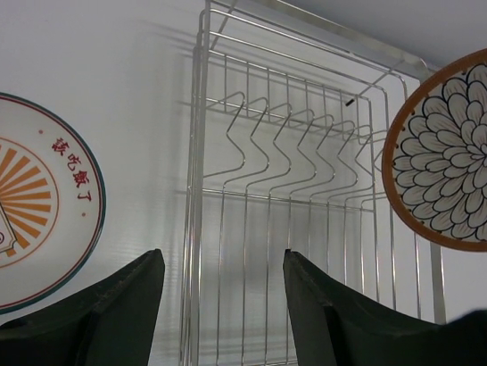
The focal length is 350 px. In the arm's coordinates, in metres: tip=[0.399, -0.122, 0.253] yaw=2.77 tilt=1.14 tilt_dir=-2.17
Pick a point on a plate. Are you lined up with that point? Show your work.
Plate: at (26, 189)
Going straight down, the gripper lands at: (127, 277)
Error right in the picture: about -0.097 m
Error up in the picture: about 0.079 m
Picture right, in the arm's axes = (cos(yaw), sin(yaw)) = (cos(2.77), sin(2.77)) = (-0.932, 0.363)
Picture up, in the arm's axes = (-sin(yaw), cos(yaw)) = (-0.363, -0.932)
Move = error right * picture right + error up * picture up = -0.097 * (-0.932, 0.363) + 0.079 * (-0.363, -0.932) = (0.062, -0.109) m
New position = tip + move = (0.399, -0.122) + (0.062, -0.109) = (0.461, -0.231) m
Distance to move = sqrt(0.062^2 + (-0.109)^2) = 0.125 m
Lined up (within 0.02 m)? 0.125 >= 0.02, so no
